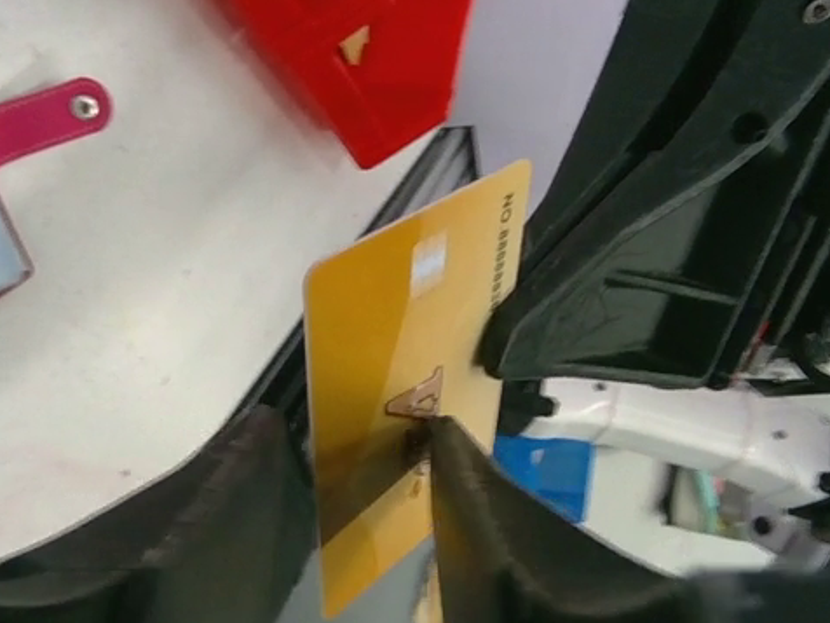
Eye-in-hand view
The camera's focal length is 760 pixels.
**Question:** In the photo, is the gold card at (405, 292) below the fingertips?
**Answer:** No

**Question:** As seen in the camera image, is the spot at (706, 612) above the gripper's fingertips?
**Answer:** No

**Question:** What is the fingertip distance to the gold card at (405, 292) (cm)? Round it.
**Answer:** Around 4 centimeters

